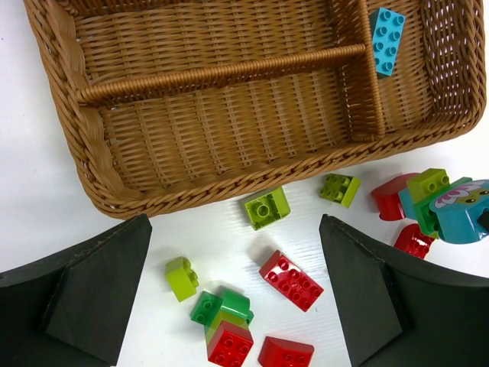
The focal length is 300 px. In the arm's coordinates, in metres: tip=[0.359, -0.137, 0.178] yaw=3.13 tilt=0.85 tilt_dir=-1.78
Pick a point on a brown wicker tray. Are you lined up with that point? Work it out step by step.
Brown wicker tray: pixel (229, 182)
Where the gripper would land if lowered straight down: (210, 199)
Offset right in the image ~ 0.017 m
Offset up in the image ~ 0.014 m
Image right, in the arm's axes = (cos(yaw), sin(yaw)) = (cos(3.13), sin(3.13)) = (-1.000, 0.012)
Image up, in the arm's axes = (-sin(yaw), cos(yaw)) = (-0.012, -1.000)
Move = offset right * image right + offset up * image up = 0.017 * (-1.000, 0.012) + 0.014 * (-0.012, -1.000) = (-0.017, -0.014) m
Target = tip + move = (0.359, -0.137) + (-0.017, -0.014) = (0.342, -0.151) m
Length of the move = sqrt((-0.017)**2 + (-0.014)**2) = 0.022 m
Lined up (within 0.02 m)? 0.022 >= 0.02, so no
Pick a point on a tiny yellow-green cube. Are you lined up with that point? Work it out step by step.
Tiny yellow-green cube: pixel (182, 278)
Where the gripper would land if lowered straight down: (210, 199)
Offset right in the image ~ -0.024 m
Offset up in the image ~ -0.080 m
Image right, in the arm's axes = (cos(yaw), sin(yaw)) = (cos(3.13), sin(3.13)) = (-1.000, 0.012)
Image up, in the arm's axes = (-sin(yaw), cos(yaw)) = (-0.012, -1.000)
Move = offset right * image right + offset up * image up = -0.024 * (-1.000, 0.012) + (-0.080) * (-0.012, -1.000) = (0.025, 0.080) m
Target = tip + move = (0.359, -0.137) + (0.025, 0.080) = (0.384, -0.057) m
Length of the move = sqrt(0.025**2 + 0.080**2) = 0.084 m
Lined up (within 0.02 m)? 0.084 >= 0.02, so no
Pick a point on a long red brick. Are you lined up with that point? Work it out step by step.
Long red brick: pixel (291, 279)
Where the gripper would land if lowered straight down: (210, 199)
Offset right in the image ~ 0.085 m
Offset up in the image ~ -0.087 m
Image right, in the arm's axes = (cos(yaw), sin(yaw)) = (cos(3.13), sin(3.13)) = (-1.000, 0.012)
Image up, in the arm's axes = (-sin(yaw), cos(yaw)) = (-0.012, -1.000)
Move = offset right * image right + offset up * image up = 0.085 * (-1.000, 0.012) + (-0.087) * (-0.012, -1.000) = (-0.084, 0.088) m
Target = tip + move = (0.359, -0.137) + (-0.084, 0.088) = (0.275, -0.049) m
Length of the move = sqrt((-0.084)**2 + 0.088**2) = 0.122 m
Lined up (within 0.02 m)? 0.122 >= 0.02, so no
